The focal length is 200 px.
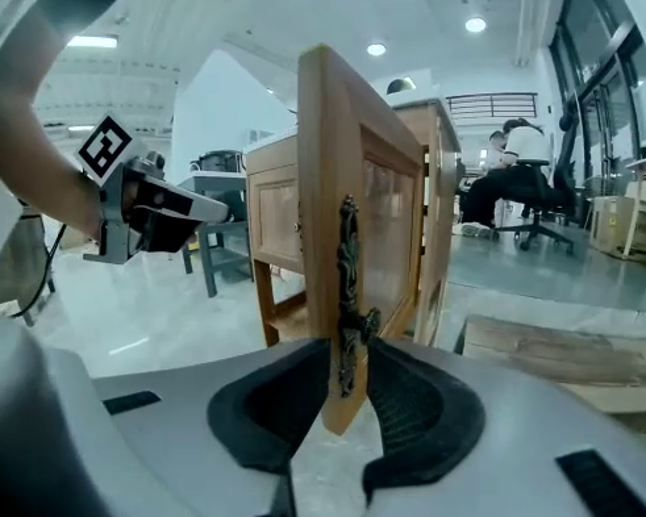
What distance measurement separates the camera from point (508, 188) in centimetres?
102.4

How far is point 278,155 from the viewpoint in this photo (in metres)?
0.502

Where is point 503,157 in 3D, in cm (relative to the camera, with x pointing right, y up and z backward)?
(137.1, 76.1, -103.3)

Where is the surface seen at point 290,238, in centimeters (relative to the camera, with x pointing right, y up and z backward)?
(-9.0, 5.3, -53.8)

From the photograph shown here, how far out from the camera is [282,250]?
22.59 inches

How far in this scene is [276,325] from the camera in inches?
26.39

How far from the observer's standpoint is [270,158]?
20.72 inches

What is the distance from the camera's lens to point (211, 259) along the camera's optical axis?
1204mm

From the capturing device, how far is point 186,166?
2.651 metres

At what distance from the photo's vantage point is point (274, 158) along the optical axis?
51.6 centimetres

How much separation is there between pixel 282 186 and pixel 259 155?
0.149m

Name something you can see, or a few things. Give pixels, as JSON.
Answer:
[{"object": "cabinet door", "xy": [328, 170]}]

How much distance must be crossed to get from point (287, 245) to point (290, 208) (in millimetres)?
103
